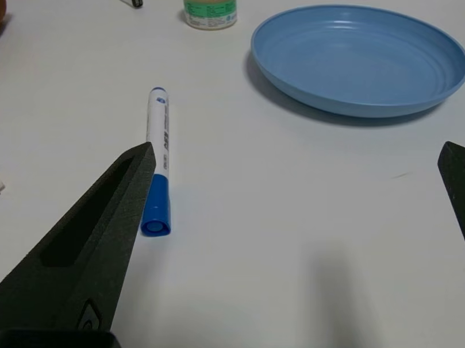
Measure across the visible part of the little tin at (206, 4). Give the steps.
Physical size ≈ 6.0 cm
Opposite edges: (183, 4), (236, 4)
Size in pixels = 236 - 183 = 53 px
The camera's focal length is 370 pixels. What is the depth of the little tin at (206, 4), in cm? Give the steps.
Distance = focal length × physical size / size in pixels = 370 × 6.0 / 53 = 41.9 cm
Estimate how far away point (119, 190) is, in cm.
9.4
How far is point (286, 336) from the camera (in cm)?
18.5
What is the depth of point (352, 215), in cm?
24.1
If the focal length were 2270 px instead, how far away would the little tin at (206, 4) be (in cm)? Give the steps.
Distance = focal length × physical size / size in pixels = 2270 × 6.0 / 53 = 257.0 cm
